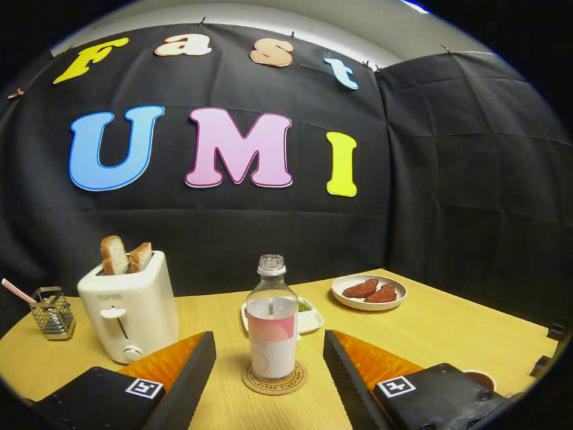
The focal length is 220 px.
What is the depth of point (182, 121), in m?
0.517
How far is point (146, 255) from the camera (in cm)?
31.8
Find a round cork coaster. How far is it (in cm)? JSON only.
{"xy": [275, 379], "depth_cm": 23.5}
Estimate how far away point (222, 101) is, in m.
0.559
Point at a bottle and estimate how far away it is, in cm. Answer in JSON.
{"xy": [272, 319], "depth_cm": 20.8}
